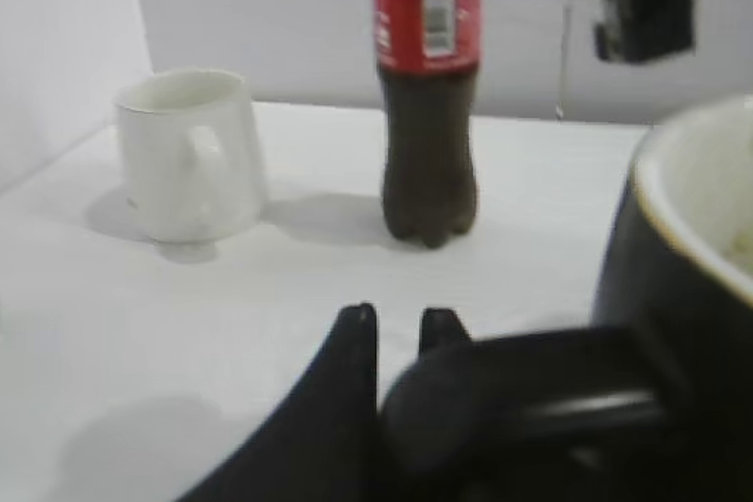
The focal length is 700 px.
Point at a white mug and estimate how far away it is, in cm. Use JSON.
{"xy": [198, 151], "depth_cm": 40.7}
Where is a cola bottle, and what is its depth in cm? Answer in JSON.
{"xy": [426, 114], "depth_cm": 40.1}
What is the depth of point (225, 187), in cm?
43.3
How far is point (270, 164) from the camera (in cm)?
55.6
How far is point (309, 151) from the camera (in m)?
0.58
